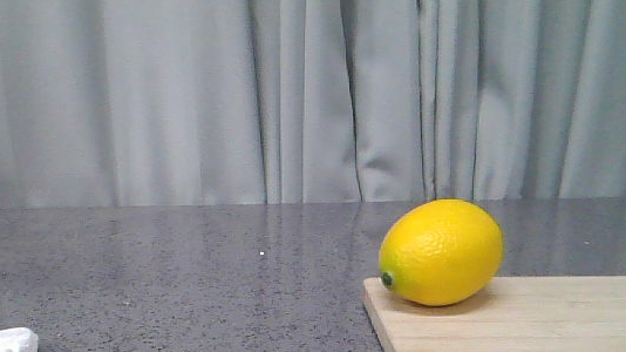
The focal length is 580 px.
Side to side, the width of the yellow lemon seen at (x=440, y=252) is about 78 mm.
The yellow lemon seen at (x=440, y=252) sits 350 mm from the camera.
